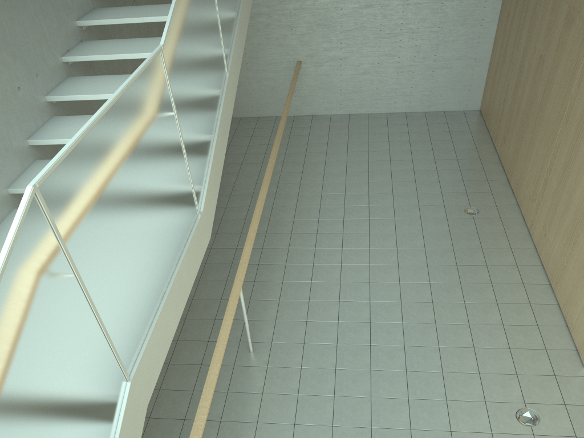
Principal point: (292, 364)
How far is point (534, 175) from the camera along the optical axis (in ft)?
18.5

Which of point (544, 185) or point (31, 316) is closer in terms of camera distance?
point (31, 316)

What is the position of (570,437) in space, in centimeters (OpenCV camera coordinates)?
(222, 59, 386)

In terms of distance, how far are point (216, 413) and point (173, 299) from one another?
1.60 m

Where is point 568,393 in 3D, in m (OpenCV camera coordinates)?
(2.37, 0.25, 4.15)

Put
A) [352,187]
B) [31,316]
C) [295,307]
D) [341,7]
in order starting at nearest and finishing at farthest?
[31,316], [295,307], [352,187], [341,7]

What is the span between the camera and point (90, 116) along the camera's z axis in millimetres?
4133

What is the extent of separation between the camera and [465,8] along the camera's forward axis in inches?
285

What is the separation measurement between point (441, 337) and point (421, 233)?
1.81 m

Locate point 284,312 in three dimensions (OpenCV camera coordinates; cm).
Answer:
(-8, -54, 510)

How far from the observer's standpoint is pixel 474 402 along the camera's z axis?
415cm

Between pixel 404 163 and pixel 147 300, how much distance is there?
5806mm

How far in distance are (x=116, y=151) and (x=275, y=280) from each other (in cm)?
335

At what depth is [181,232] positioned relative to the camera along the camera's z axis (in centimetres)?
304

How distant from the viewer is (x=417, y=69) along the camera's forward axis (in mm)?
7904

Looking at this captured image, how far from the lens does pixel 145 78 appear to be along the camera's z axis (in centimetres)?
247

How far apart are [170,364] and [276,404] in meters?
1.18

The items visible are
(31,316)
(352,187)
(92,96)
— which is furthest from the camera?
(352,187)

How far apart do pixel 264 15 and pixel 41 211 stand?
7.69 metres

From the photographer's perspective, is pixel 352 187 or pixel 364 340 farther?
pixel 352 187

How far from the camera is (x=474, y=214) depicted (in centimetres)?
612

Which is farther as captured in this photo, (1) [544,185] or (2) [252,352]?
(1) [544,185]

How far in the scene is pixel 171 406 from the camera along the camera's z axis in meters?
4.35
